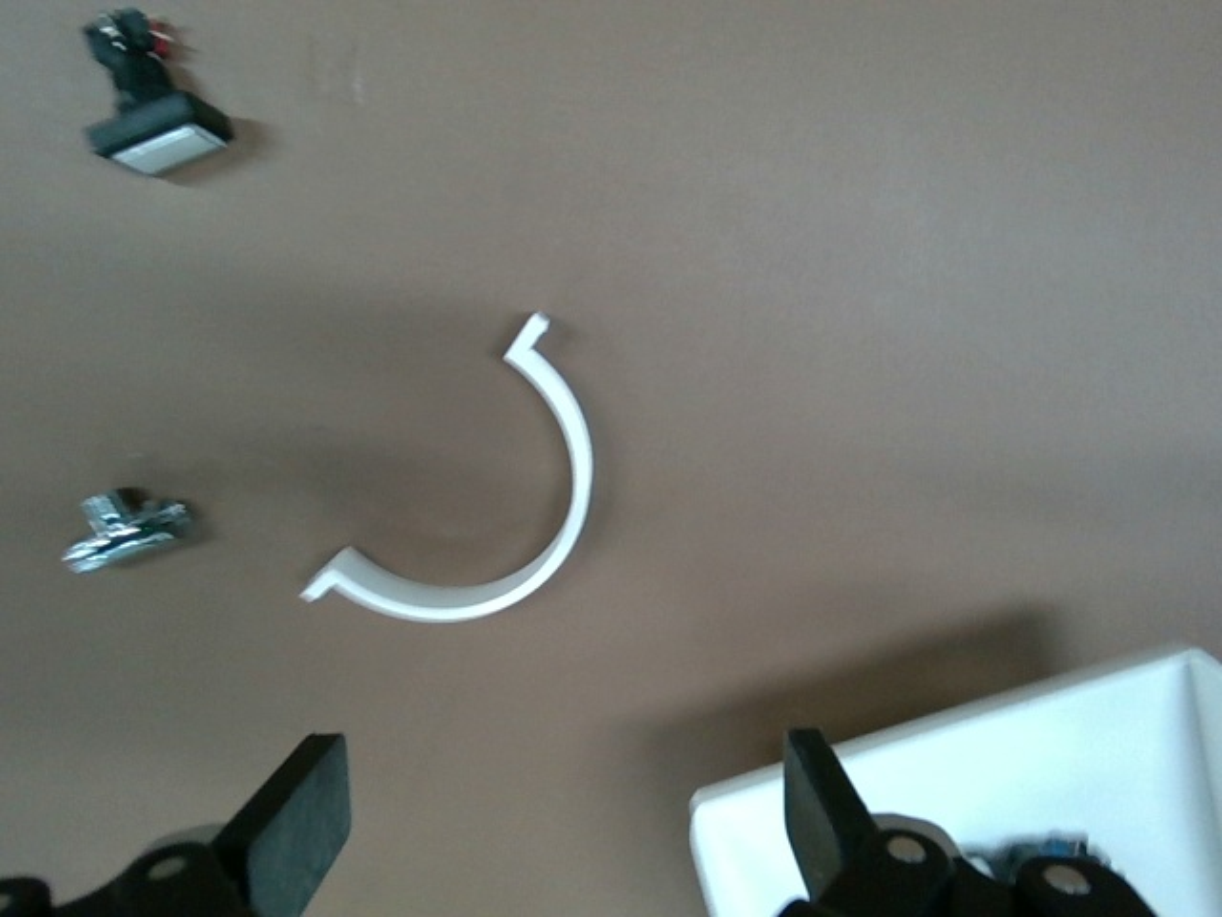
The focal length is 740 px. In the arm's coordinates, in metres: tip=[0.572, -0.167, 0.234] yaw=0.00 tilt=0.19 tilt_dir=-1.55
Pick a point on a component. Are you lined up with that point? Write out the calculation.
Component: at (128, 524)
Spot straight below the gripper: (594, 461)
Offset right in the image ≈ -0.245 m
Offset up in the image ≈ -0.024 m
Image right, in the arm's axes = (cos(yaw), sin(yaw)) = (cos(0.00), sin(0.00)) = (1.000, 0.000)
Image up, in the arm's axes = (-sin(yaw), cos(yaw)) = (0.000, 1.000)
Move = offset right × image right + offset up × image up = -0.245 × (1.000, 0.000) + (-0.024) × (0.000, 1.000) = (-0.245, -0.024) m
New position = tip + move = (0.572, -0.167) + (-0.245, -0.024) = (0.327, -0.191) m
Length of the move = √((-0.245)² + (-0.024)²) = 0.246 m
Lined up (within 0.02 m)? 0.246 ≥ 0.02, so no
